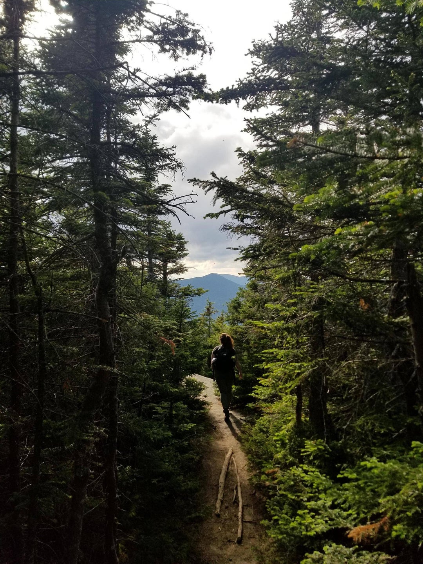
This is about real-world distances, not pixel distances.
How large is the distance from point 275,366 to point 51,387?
469cm

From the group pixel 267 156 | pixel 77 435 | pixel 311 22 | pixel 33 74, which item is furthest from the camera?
pixel 311 22

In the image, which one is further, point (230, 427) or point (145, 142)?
point (230, 427)

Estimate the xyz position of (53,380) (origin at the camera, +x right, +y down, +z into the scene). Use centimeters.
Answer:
(-262, 164, 512)

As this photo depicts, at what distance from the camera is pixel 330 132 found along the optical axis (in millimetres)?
4867

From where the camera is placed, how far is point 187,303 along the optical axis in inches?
532

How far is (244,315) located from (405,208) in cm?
1121

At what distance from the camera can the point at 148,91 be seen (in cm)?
696

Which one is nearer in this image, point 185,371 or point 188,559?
point 188,559

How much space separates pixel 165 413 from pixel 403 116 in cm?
1040

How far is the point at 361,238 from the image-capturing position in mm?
3322

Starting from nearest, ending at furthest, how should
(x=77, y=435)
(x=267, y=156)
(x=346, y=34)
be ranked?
(x=267, y=156) < (x=77, y=435) < (x=346, y=34)

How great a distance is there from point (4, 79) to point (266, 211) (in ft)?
17.7

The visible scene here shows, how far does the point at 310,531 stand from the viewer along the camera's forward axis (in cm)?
468

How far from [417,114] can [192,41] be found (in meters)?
4.67

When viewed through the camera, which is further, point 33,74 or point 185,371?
point 185,371

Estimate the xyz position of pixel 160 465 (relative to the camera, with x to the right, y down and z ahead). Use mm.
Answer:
(-1371, 4961, 8336)

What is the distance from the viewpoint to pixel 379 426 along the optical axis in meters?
4.39

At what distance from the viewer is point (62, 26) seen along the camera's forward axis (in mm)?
6988

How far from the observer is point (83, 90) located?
6.63 meters

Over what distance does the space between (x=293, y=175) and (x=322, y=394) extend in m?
4.81

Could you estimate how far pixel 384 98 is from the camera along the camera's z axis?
5492 mm

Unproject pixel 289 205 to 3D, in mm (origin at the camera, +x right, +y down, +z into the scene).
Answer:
(1710, -1684, 6781)
